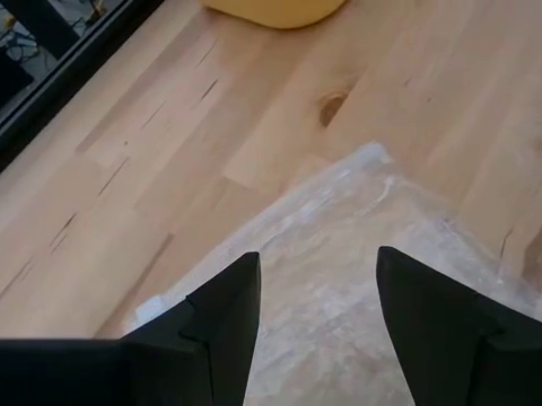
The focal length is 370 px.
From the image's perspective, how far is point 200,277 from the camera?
0.204 m

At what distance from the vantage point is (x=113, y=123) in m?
0.290

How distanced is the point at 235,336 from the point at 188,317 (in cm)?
1.8

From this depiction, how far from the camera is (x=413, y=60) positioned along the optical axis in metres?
0.231

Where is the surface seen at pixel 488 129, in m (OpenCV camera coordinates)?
(0.118, -0.040, 0.194)

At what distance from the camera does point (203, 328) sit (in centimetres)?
6.2

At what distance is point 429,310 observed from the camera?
0.073 meters

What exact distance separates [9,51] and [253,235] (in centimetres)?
261.3

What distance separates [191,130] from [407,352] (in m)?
0.216

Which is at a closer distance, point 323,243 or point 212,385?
point 212,385

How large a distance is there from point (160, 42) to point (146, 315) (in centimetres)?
23.8

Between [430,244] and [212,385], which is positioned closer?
[212,385]

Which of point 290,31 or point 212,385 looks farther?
point 290,31

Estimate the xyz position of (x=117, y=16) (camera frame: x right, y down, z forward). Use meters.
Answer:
(-0.138, -0.169, 0.334)

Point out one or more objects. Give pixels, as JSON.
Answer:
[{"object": "clear plastic wrapper", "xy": [355, 243]}]

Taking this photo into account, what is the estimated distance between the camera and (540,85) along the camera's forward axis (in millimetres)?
196

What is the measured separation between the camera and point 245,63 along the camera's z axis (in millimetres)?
278

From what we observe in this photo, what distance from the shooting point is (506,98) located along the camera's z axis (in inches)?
7.83
